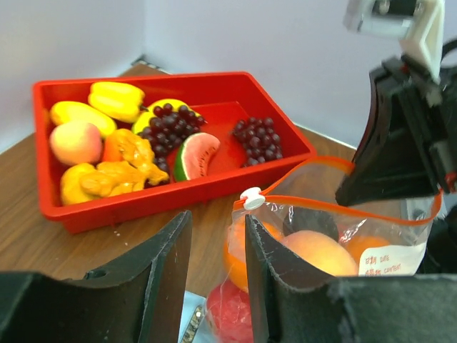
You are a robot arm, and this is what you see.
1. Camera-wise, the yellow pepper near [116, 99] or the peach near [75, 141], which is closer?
Of the two, the yellow pepper near [116, 99] and the peach near [75, 141], the one nearest the camera is the peach.
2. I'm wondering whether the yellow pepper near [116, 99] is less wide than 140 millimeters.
yes
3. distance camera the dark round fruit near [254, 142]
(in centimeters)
The estimated depth of the dark round fruit near [254, 142] from the camera is 53 centimeters.
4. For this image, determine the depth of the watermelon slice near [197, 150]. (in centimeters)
From the lens, the watermelon slice near [197, 150] is about 51 centimeters away.
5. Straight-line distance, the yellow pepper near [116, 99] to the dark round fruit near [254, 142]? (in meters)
Going straight from the yellow pepper near [116, 99] to the dark round fruit near [254, 142] covers 0.26 meters.
